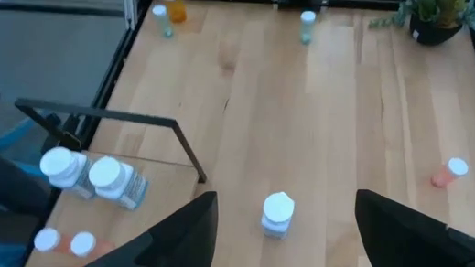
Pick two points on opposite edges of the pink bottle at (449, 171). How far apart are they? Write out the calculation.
Actual span ≈ 5.9 cm
Endpoints: (432, 182), (465, 162)
Apparent span = √((465 − 432)² + (182 − 162)²) = 39 px
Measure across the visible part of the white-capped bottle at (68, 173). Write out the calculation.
Actual span ≈ 5.1 cm
Endpoints: (63, 188), (77, 151)
Apparent span = √((77 − 63)² + (188 − 151)²) = 40 px
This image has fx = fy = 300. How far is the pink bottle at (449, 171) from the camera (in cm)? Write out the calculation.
Distance from the camera = focal length × actual span / apparent span = 300 × 5.9 / 39 = 45.4 cm
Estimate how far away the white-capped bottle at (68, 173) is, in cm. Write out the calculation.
Distance from the camera = focal length × actual span / apparent span = 300 × 5.1 / 40 = 38.2 cm
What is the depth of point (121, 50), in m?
0.632
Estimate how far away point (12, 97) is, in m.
1.610
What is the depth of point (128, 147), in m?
0.529
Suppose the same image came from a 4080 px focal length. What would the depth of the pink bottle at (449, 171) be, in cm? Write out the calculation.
Distance from the camera = focal length × actual span / apparent span = 4080 × 5.9 / 39 = 617.2 cm
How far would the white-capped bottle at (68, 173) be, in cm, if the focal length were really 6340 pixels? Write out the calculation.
Distance from the camera = focal length × actual span / apparent span = 6340 × 5.1 / 40 = 808.3 cm
